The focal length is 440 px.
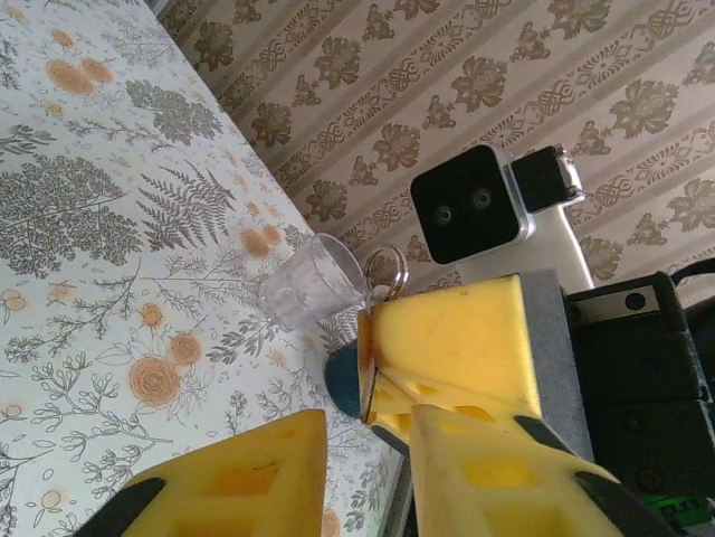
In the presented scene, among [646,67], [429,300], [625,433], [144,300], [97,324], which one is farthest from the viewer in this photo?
[646,67]

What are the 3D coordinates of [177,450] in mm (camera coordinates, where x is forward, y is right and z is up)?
(314, -134, -132)

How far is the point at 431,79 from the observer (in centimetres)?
56.3

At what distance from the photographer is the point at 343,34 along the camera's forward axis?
57.8 centimetres

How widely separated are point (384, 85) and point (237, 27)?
0.777 ft

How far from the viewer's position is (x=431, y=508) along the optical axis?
71mm

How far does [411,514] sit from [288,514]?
47.4 cm

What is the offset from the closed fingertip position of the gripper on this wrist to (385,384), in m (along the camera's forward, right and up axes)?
(0.007, 0.004, 0.008)

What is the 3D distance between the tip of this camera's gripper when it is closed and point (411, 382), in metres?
0.014

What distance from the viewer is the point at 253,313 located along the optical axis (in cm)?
44.7

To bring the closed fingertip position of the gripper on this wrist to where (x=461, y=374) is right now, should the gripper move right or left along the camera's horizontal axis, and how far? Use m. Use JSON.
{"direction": "right", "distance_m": 0.020}

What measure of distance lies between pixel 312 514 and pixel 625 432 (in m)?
0.099

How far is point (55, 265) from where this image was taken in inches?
12.27

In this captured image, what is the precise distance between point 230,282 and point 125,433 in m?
0.184

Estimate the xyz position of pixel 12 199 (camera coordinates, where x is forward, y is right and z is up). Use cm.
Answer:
(31.2, -25.2, 5.0)

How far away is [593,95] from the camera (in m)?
0.511

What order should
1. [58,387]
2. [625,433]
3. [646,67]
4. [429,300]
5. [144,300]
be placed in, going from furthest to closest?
[646,67] → [144,300] → [58,387] → [625,433] → [429,300]

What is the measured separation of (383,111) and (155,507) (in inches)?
23.45

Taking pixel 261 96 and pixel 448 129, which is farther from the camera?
pixel 261 96

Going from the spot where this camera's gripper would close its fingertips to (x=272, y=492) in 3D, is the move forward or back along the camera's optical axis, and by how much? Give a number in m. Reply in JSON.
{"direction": "back", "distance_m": 0.033}

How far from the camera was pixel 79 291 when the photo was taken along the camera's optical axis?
31.6 cm

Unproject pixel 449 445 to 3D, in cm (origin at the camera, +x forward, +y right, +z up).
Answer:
(7.2, 1.5, -2.9)

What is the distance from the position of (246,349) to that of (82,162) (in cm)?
21.9

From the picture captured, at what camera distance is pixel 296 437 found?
0.077 metres

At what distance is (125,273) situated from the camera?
35.4 centimetres

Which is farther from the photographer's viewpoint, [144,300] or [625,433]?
[144,300]

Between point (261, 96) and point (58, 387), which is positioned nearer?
point (58, 387)
